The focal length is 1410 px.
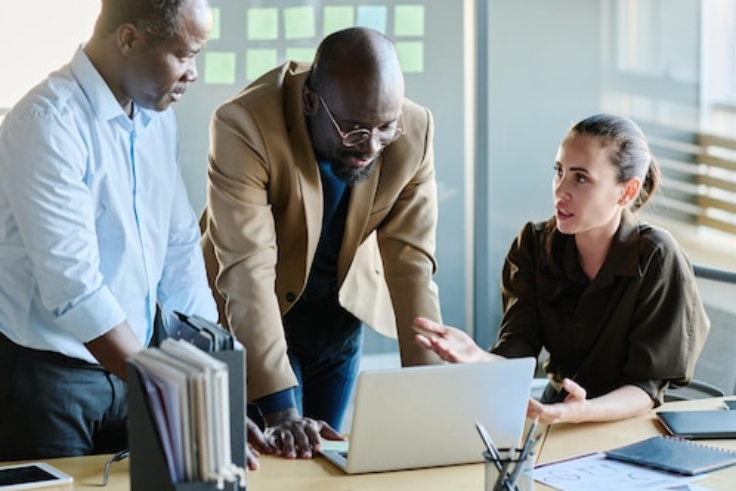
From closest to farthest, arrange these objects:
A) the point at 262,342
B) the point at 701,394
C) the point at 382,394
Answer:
the point at 382,394
the point at 262,342
the point at 701,394

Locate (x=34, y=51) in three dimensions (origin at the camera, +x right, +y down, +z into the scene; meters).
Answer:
(-1.19, -0.69, 5.06)

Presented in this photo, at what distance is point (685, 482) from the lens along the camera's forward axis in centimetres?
251

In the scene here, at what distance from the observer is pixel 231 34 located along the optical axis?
4.84 metres

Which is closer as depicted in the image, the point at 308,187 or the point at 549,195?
the point at 308,187

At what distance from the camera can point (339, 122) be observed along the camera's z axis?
2.83 meters

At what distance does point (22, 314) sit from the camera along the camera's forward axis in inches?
106

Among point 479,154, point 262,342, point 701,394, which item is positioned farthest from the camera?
point 479,154

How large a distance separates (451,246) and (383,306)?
1.87 m

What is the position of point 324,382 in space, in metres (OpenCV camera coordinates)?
(-0.10, 0.33, 3.40)

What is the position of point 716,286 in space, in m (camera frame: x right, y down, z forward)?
(0.93, 0.11, 3.74)

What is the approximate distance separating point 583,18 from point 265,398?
2750mm

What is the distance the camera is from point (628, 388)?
298 centimetres

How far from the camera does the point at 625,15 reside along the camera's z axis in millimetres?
5218

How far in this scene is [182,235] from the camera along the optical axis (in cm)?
297

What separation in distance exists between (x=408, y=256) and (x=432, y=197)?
15 cm

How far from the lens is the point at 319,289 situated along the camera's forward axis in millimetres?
3255

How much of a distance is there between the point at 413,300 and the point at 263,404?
0.48 m

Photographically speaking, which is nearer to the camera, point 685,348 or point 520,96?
point 685,348

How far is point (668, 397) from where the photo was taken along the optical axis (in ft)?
12.3

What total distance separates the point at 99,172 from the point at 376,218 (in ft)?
2.27

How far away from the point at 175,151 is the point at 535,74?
7.85ft

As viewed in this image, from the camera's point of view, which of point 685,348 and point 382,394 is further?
point 685,348
